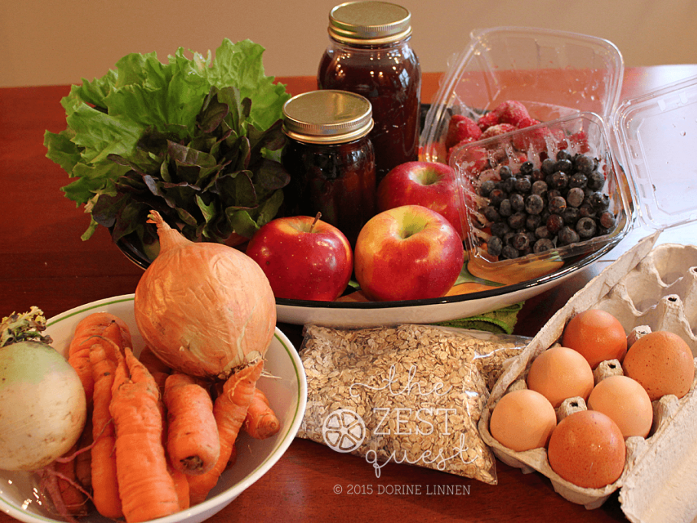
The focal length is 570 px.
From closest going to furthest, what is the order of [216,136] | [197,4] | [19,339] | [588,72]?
[19,339] < [216,136] < [588,72] < [197,4]

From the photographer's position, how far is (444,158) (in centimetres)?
107

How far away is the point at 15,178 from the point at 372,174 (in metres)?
0.75

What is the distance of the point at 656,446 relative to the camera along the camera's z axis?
0.53 m

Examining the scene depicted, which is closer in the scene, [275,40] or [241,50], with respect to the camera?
[241,50]

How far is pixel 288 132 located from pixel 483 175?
0.31m

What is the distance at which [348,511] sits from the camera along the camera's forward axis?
56cm

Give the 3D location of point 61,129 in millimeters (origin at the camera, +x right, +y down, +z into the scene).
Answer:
(-632, -292, 1266)

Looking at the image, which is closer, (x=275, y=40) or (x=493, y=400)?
(x=493, y=400)

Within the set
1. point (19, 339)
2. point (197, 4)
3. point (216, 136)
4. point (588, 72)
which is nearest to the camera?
point (19, 339)

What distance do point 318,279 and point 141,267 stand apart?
0.23 m

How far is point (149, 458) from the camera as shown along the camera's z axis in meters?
0.49

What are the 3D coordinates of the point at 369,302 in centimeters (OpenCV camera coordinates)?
(3, 5, 70)

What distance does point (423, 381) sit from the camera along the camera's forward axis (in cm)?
62

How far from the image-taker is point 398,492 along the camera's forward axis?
1.89 ft

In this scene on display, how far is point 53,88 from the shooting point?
1449 mm

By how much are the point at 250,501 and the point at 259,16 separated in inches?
81.6

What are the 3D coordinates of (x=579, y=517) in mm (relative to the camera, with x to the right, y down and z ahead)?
(221, 244, 546)

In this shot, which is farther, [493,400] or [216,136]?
[216,136]

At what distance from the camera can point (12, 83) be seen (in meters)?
2.43

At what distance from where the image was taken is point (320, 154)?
2.50 ft

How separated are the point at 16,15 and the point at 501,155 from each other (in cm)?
222

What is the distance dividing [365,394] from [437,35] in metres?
1.98
